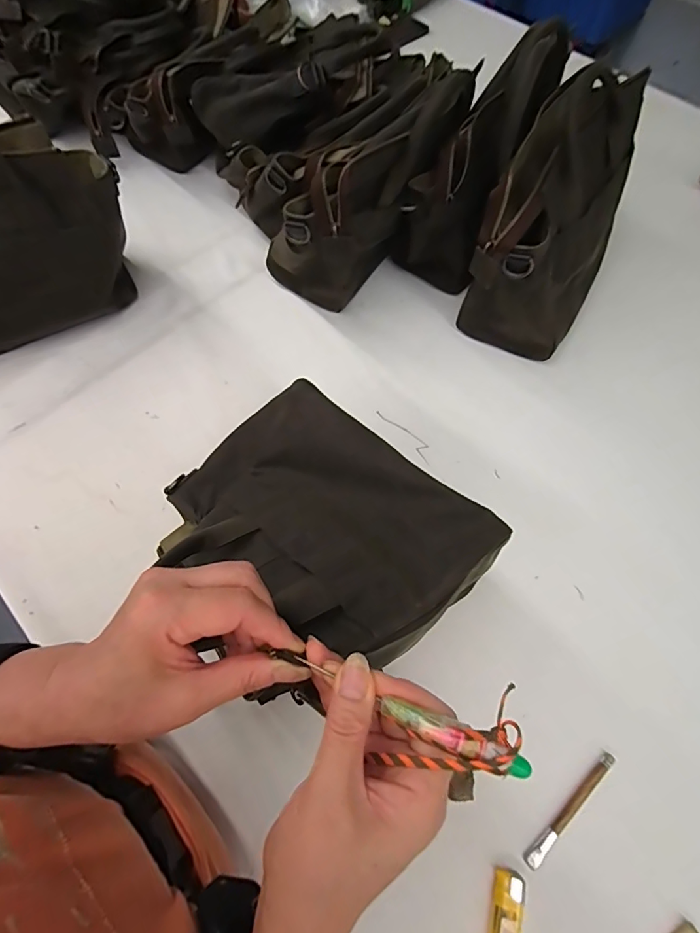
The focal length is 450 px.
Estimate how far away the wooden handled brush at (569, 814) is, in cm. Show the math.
Edges: (610, 754), (527, 866)
Physical size parallel to the image plane ≈ 11.6 cm
Apparent size = √((610 - 527)² + (866 - 754)²) = 139 px
Distance = focal length × physical size / apparent size = 450 × 11.6 / 139 = 37.6 cm
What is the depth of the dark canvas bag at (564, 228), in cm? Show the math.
Edges: (596, 61), (509, 353)
Physical size parallel to the image plane ≈ 34.7 cm
Apparent size = √((596 - 509)² + (353 - 61)²) = 305 px
Distance = focal length × physical size / apparent size = 450 × 34.7 / 305 = 51.2 cm
